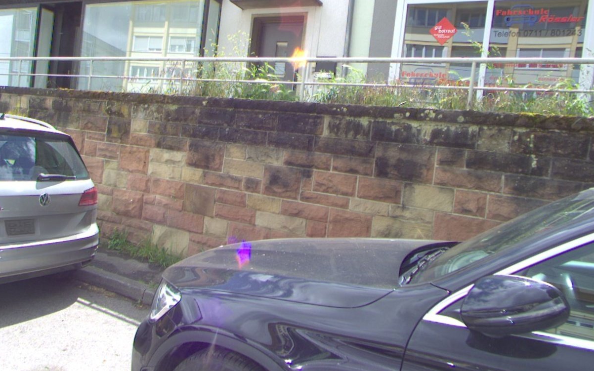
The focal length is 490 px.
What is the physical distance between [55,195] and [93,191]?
55cm

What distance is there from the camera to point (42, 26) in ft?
37.3

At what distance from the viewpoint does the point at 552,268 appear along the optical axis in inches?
113

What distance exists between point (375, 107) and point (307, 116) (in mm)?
667

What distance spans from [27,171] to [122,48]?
709cm

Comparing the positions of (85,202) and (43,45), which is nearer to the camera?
(85,202)

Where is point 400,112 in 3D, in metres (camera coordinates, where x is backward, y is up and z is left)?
(-4.28, 0.61, -0.88)

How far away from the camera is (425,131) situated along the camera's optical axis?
4.24 m

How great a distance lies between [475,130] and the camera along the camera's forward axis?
408 centimetres

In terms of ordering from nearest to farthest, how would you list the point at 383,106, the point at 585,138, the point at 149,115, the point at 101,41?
the point at 585,138 < the point at 383,106 < the point at 149,115 < the point at 101,41

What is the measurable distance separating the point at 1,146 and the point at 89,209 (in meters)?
0.94

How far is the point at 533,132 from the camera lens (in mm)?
3882

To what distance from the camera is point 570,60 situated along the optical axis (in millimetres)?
3916

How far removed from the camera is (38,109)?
6.45 meters

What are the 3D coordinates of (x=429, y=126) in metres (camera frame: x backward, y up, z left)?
(-4.24, 0.48, -1.11)

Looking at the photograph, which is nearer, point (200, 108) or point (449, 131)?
point (449, 131)

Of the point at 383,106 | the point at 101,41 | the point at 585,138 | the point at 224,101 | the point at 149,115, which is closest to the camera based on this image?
the point at 585,138

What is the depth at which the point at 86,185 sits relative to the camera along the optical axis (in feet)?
14.4

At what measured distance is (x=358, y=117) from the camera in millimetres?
4497

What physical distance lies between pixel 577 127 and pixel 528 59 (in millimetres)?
668

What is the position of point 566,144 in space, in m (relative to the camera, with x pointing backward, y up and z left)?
(-3.77, 0.30, -1.96)

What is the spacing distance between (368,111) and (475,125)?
2.90ft

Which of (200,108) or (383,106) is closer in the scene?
(383,106)
